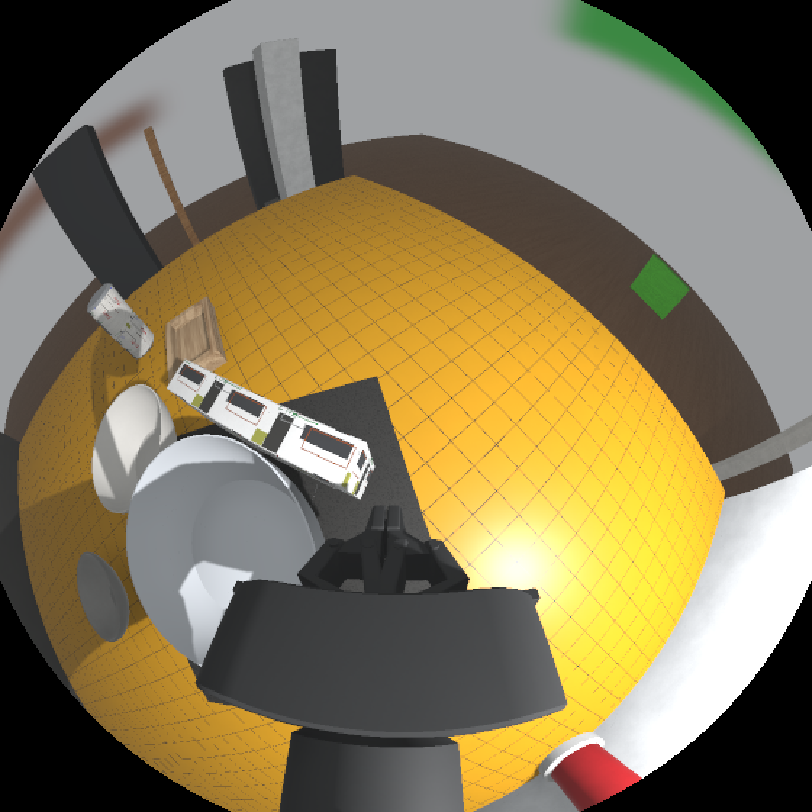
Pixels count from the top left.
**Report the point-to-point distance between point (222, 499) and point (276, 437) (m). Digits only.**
0.131

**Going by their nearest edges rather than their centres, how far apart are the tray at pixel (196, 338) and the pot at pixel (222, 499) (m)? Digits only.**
0.129

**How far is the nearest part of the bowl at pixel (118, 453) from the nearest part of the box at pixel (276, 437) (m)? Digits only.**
0.024

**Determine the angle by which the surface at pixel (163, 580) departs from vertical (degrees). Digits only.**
11

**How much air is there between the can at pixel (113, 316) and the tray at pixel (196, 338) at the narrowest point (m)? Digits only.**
0.049

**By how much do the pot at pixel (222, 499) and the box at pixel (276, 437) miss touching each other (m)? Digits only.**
0.004

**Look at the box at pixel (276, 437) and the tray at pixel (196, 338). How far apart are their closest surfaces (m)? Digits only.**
0.048

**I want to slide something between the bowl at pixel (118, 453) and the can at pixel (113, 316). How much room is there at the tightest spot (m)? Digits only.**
0.127

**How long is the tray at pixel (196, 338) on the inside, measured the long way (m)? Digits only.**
0.108

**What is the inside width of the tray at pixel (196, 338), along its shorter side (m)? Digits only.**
0.062

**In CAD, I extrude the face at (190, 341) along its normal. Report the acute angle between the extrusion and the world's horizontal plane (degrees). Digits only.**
90

